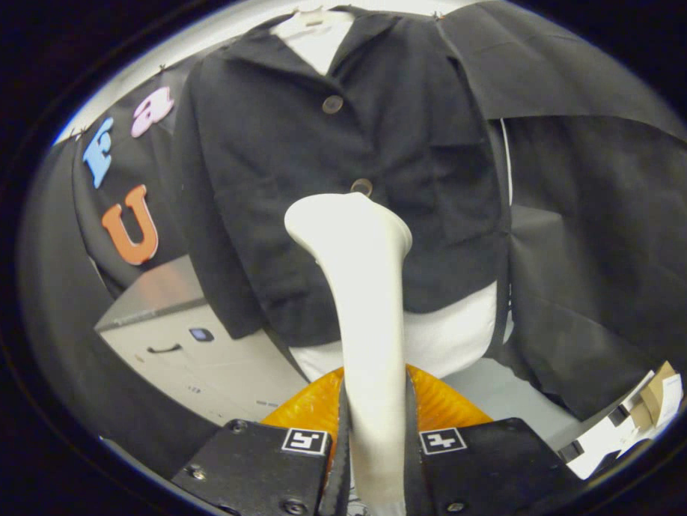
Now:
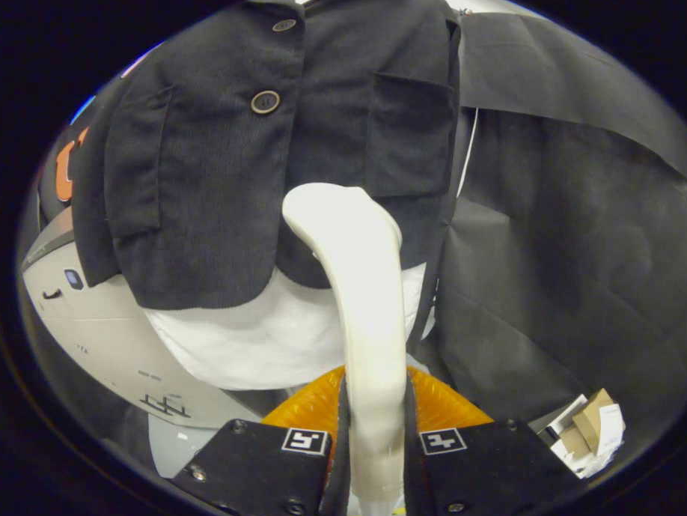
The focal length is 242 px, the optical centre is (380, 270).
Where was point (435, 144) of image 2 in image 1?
[484, 190]
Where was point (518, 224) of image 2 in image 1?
[569, 219]
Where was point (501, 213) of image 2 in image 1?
[552, 212]
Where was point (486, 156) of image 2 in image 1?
[524, 161]
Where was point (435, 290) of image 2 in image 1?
[509, 296]
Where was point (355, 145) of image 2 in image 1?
[432, 208]
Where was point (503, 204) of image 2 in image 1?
[552, 203]
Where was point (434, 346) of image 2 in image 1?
[515, 347]
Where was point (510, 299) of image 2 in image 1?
[578, 290]
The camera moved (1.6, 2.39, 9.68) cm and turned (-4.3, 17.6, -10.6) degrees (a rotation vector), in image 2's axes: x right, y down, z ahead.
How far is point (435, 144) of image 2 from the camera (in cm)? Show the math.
Same point in image 1: (484, 190)
Lens distortion: too large to triangulate
Depth ≈ 21.6 cm
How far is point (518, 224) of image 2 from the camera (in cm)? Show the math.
Same point in image 1: (569, 219)
Lens distortion: too large to triangulate
Depth ≈ 61.4 cm
